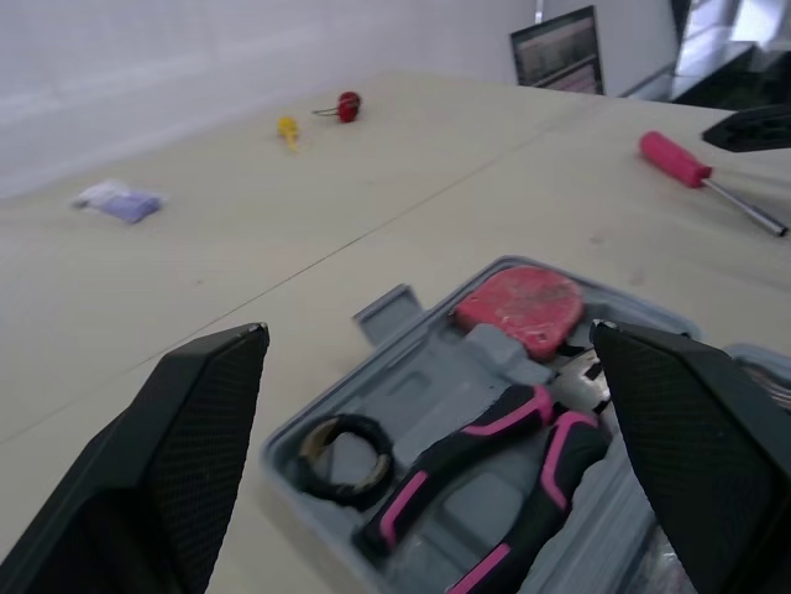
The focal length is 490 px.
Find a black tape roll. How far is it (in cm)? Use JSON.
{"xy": [361, 495], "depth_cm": 19.2}
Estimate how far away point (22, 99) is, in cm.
54.6
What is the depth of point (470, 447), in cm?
19.9
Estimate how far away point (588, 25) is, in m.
1.165
